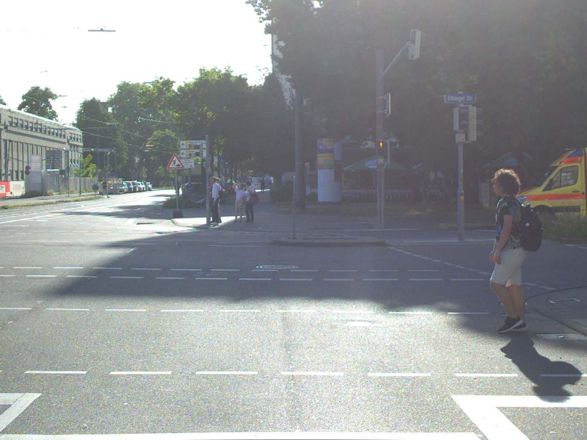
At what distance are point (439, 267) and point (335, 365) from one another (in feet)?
41.0

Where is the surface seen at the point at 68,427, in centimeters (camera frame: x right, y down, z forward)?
(-146, 134, 817)

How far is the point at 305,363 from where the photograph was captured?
11289 millimetres

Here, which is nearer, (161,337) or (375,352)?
(375,352)

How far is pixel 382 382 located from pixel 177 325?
4519mm

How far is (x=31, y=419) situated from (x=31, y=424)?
19 cm

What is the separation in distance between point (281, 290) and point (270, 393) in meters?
9.08

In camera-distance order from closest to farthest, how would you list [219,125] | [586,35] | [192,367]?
1. [192,367]
2. [586,35]
3. [219,125]

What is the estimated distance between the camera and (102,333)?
43.7ft

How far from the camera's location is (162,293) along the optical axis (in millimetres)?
18208

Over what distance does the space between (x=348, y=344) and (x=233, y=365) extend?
204cm

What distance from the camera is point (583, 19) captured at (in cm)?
4518

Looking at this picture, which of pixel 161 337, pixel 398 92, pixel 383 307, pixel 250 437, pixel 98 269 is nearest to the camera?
pixel 250 437

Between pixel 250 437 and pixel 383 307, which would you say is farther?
pixel 383 307

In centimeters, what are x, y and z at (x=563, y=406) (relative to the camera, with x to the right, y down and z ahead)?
(194, 134, 906)

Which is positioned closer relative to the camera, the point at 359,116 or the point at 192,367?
the point at 192,367

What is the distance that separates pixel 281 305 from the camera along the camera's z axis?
16.5m

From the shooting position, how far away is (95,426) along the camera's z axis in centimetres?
826

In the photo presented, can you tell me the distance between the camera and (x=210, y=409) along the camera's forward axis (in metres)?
8.71

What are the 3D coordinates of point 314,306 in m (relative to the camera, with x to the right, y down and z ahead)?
(0.28, 1.13, 16.53)

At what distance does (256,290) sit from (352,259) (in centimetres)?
699

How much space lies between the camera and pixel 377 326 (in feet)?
47.1

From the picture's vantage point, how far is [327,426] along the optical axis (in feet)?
26.9
